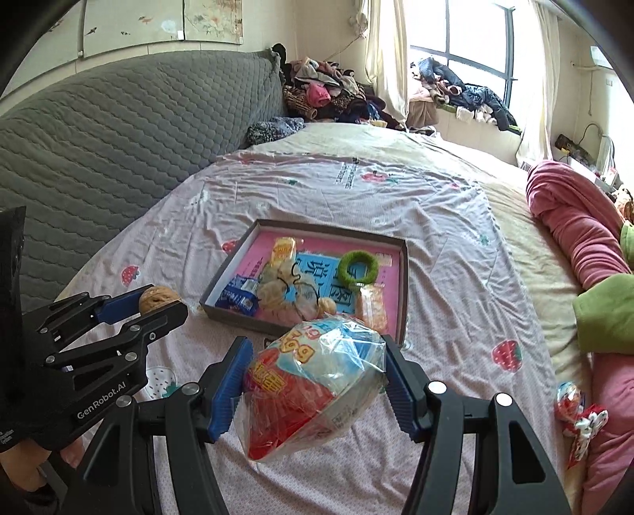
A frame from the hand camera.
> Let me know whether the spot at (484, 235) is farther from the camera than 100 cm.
no
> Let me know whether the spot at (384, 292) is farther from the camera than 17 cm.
yes
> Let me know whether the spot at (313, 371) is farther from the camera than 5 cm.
yes
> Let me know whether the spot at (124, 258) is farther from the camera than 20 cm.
yes
